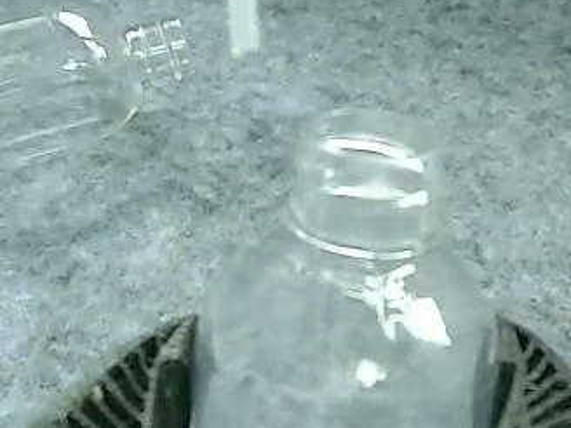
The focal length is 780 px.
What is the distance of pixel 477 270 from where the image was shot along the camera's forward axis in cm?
20.0

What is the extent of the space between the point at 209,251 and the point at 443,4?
0.119m

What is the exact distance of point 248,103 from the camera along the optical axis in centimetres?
23.9

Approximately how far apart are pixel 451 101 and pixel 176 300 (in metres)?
0.101

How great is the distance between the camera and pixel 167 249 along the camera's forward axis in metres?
0.211

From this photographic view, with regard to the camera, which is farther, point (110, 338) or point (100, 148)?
point (100, 148)

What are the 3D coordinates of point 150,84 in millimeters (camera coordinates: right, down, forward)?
(-43, -41, 247)

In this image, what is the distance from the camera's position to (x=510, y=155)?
0.723 ft

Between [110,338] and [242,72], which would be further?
[242,72]

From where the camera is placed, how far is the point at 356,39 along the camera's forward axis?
252mm

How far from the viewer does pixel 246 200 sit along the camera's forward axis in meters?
0.218

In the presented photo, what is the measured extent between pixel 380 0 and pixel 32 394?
164mm

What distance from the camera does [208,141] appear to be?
232 mm

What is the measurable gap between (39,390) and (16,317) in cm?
2.2

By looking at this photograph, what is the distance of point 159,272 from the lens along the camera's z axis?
20.7 centimetres

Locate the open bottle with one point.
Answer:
(349, 293)

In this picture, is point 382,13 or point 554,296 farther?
point 382,13

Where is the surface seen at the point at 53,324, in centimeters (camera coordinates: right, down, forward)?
(-5.9, 2.8, 20.1)
